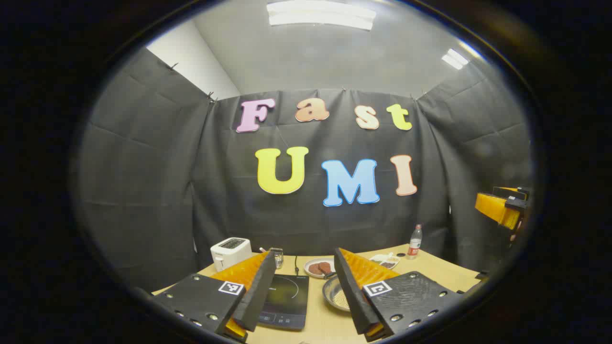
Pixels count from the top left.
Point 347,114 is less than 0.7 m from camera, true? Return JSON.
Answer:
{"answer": false}
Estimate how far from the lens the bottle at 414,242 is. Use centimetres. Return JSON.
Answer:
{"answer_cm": 58.8}
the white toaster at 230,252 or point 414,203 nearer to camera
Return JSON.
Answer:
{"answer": "white toaster at 230,252"}
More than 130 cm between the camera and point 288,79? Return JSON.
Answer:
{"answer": true}
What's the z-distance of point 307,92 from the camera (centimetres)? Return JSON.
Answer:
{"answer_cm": 115.7}
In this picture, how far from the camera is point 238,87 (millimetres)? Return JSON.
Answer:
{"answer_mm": 2198}
